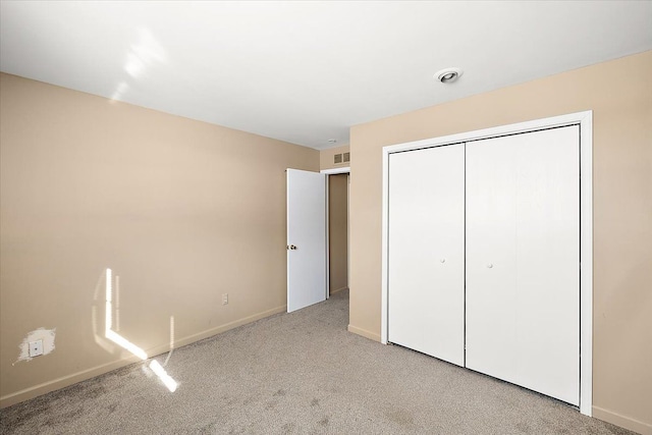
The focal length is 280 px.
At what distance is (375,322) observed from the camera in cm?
304

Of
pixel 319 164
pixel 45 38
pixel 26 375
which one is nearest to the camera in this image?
pixel 45 38

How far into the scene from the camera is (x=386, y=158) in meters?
2.92

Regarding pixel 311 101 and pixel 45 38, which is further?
pixel 311 101

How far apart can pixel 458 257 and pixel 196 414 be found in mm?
2380

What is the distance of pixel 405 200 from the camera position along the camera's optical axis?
9.21ft

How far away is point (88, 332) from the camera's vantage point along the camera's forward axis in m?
2.33

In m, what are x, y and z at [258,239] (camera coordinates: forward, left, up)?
(3.65, 0.89, -0.30)

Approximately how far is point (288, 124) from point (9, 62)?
2.15 meters

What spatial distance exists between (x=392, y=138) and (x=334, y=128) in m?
0.77

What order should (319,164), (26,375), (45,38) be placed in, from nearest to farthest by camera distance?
(45,38), (26,375), (319,164)

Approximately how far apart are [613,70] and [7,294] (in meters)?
4.47

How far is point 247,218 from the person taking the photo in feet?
11.6

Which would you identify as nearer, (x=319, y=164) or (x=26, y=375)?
(x=26, y=375)

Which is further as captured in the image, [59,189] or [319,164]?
[319,164]

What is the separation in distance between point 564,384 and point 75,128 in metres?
4.24

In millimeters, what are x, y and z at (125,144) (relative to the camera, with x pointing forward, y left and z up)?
(2543, 1841, 674)

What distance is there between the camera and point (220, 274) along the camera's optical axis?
3260 mm

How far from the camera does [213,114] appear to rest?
2.88 meters

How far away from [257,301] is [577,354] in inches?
124

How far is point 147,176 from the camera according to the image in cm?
268

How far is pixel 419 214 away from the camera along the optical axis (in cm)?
272

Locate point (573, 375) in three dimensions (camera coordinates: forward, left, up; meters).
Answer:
(1.95, -1.74, -1.11)
